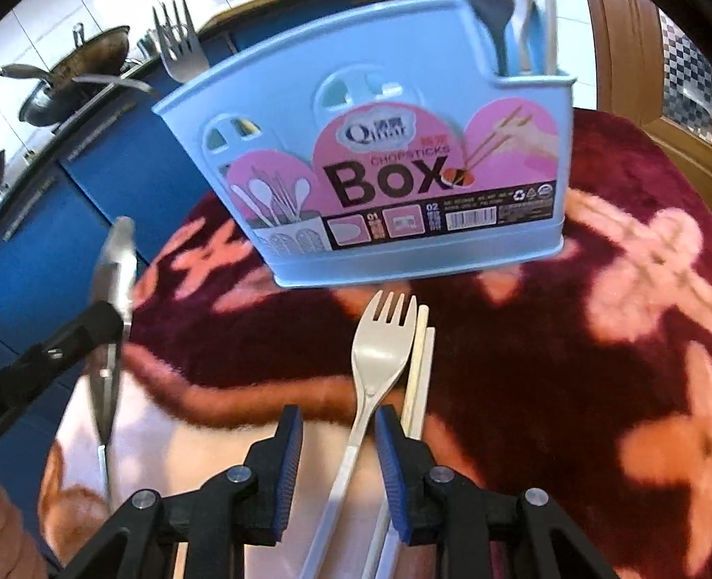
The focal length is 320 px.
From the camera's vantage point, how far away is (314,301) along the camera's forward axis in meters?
0.188

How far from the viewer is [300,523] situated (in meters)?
0.103

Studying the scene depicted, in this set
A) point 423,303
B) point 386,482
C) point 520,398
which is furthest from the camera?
point 423,303

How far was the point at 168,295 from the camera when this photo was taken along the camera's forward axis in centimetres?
24.7

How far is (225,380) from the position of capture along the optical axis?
0.163 m

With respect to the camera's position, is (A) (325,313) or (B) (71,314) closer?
(A) (325,313)

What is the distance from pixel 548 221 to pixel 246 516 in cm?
18.3

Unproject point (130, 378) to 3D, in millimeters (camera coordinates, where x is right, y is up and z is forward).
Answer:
(-165, -60, 187)

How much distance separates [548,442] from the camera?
0.097m

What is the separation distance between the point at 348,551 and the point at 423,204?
153 mm

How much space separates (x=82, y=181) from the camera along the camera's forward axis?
0.395 m

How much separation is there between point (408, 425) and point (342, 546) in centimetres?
5.5

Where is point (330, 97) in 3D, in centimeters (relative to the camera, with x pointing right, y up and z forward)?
(-0.9, 7.6, 10.9)

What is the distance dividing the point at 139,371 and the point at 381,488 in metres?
0.189

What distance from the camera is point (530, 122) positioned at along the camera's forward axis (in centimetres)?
10.9

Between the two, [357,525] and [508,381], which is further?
[508,381]

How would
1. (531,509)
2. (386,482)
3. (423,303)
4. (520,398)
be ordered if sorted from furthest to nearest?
(423,303)
(520,398)
(386,482)
(531,509)

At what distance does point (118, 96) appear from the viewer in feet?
1.200

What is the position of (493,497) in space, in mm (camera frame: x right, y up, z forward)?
(39, -55, 68)

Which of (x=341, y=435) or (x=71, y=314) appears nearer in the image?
(x=341, y=435)

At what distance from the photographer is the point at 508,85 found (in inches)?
3.85

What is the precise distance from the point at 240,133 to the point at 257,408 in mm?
131

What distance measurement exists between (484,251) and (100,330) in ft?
0.649
